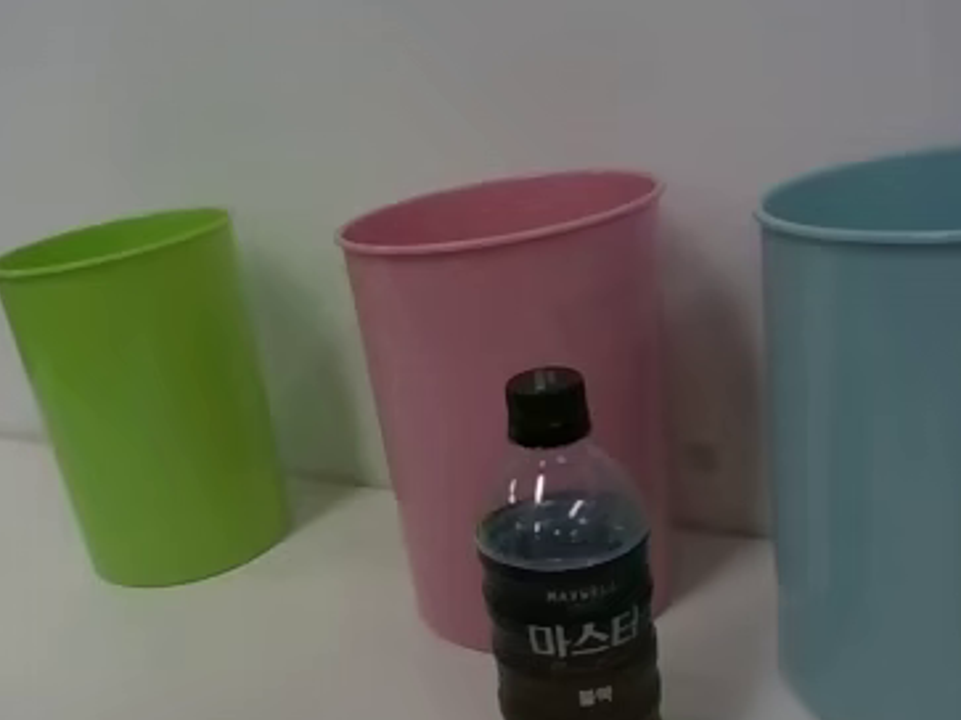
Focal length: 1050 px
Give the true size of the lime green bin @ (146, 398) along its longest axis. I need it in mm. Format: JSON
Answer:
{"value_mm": 271}
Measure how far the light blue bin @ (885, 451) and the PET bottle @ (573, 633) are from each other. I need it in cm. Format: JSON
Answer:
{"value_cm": 13.3}
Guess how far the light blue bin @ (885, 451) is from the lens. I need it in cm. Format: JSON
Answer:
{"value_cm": 38.1}
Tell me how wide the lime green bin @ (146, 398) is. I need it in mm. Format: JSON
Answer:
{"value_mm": 148}
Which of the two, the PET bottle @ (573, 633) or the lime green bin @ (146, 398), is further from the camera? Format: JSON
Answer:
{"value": "lime green bin"}
